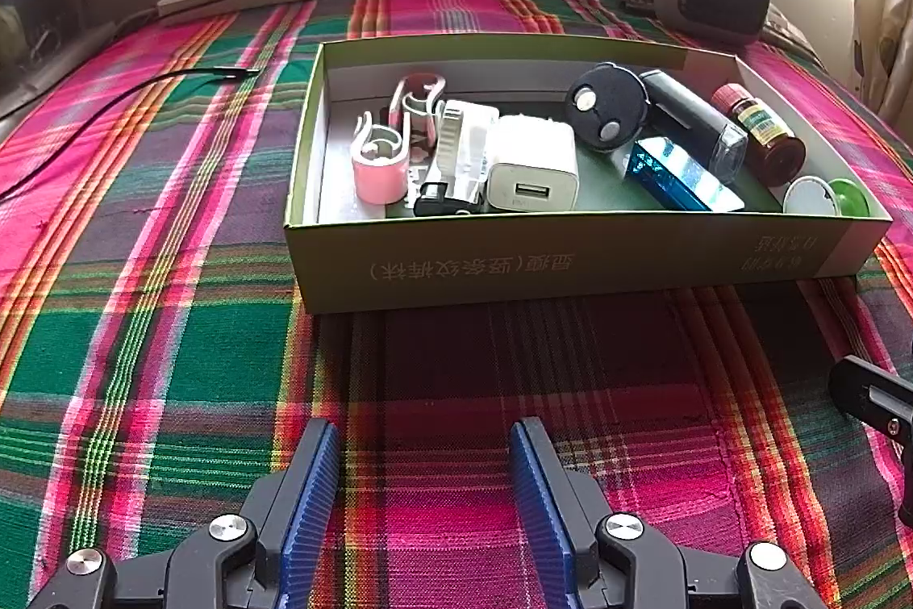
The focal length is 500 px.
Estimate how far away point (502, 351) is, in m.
0.145
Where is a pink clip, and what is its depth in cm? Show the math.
Pixel: (379, 151)
Edge pixels: (350, 156), (408, 159)
Span in pixels = sqrt((408 - 350)^2 + (159 - 156)^2) = 58 px
True span ≈ 2.1 cm
Depth = focal length * true span / span in pixels = 500 * 2.1 / 58 = 18.1 cm
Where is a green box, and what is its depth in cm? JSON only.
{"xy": [365, 264], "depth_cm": 13.5}
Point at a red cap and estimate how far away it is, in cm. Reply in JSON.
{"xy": [728, 97], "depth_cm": 20.6}
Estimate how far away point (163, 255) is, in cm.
17.5
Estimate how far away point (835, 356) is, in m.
0.139
